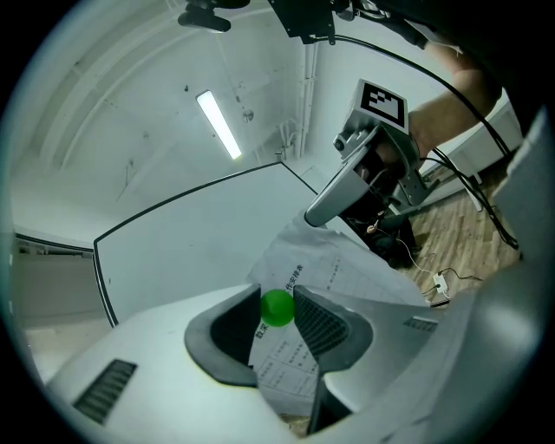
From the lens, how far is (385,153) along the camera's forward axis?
0.336 ft

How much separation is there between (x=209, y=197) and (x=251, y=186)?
9.08 inches

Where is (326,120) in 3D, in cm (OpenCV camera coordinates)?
(107.8, -221.0, 236.0)

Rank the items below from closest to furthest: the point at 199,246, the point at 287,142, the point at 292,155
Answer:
the point at 199,246, the point at 287,142, the point at 292,155

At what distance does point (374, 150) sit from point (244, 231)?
0.497 metres

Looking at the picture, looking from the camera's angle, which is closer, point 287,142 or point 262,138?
point 262,138

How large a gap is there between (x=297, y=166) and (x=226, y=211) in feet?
10.699

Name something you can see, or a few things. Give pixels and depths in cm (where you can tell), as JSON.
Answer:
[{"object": "paper", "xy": [347, 278]}, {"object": "magnet", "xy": [278, 308], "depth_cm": 10.4}]

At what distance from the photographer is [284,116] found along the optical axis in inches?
101.10

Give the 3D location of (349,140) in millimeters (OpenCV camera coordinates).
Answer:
(87, -98, 132)

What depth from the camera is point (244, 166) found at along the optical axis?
3.178 m

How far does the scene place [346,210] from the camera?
157mm

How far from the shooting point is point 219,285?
0.385 metres

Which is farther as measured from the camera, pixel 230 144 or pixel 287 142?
pixel 287 142

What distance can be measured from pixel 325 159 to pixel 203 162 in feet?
9.665

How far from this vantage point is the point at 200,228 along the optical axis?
473 millimetres

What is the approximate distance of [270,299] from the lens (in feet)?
0.349

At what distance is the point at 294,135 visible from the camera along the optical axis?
2879 mm
